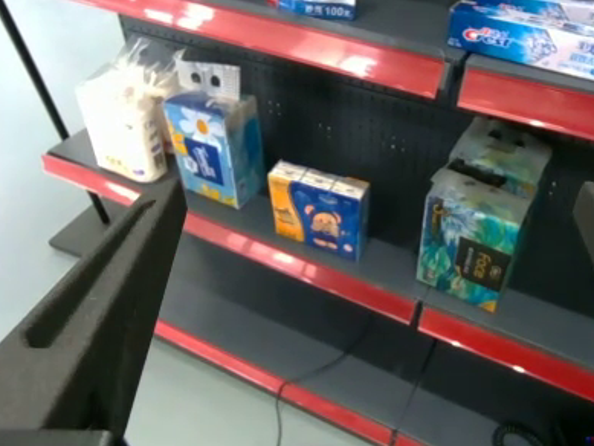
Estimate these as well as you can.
Question: Quick one: depth of the spot at pixel (185, 297)? [cm] Number only.
Answer: 121

Question: depth of the spot at pixel (400, 80)
[cm] Number only.
Answer: 52

Question: How far is the spot at pixel (506, 217) located from the spot at pixel (573, 269)? [cm] Number only.
Answer: 26

Question: Could you estimate how far the spot at pixel (312, 9) is from the camera? [cm] Number only.
Answer: 57

Question: The spot at pixel (506, 217) — depth? [cm] Number only.
Answer: 62

